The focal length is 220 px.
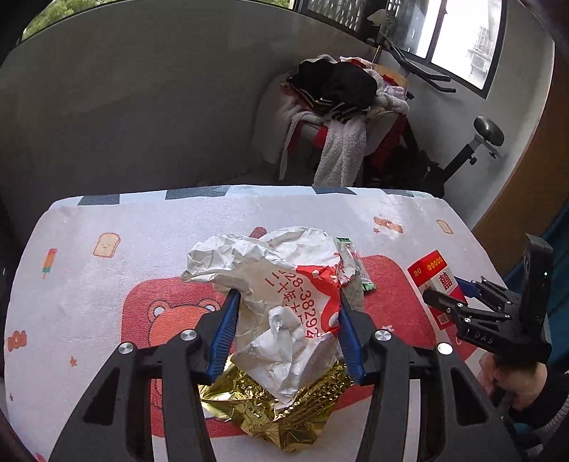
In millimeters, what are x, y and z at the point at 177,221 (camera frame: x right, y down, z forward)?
(-154, -14, 293)

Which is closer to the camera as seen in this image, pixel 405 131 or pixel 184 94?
pixel 184 94

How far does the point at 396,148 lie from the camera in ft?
3.74

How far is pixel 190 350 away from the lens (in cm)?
6.8

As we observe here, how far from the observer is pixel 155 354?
0.07m

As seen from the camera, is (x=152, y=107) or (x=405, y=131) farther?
(x=405, y=131)

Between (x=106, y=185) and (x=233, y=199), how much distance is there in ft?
2.67

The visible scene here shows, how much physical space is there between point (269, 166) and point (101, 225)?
93.9 cm

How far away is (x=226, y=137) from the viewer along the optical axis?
101.3 centimetres

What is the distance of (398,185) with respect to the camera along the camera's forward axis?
1159mm

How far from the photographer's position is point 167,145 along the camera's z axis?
838mm

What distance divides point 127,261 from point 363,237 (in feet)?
1.13

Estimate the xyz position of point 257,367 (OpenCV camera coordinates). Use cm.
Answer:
(-1.4, 7.2, 10.0)

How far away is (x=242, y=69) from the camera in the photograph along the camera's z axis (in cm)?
79.2

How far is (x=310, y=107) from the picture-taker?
86.1 centimetres

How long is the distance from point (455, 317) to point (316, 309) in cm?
16.3

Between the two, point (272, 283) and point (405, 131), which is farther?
point (405, 131)
